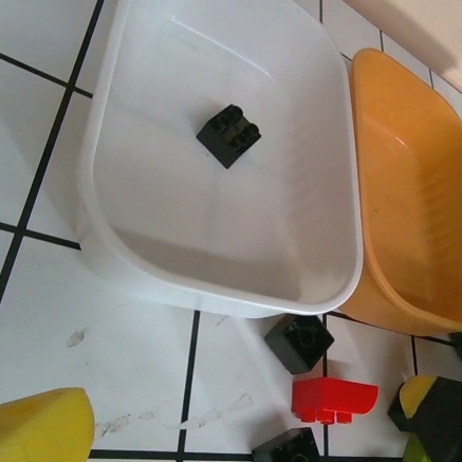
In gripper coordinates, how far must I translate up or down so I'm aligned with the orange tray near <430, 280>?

12.5 cm down

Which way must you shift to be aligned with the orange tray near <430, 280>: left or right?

right

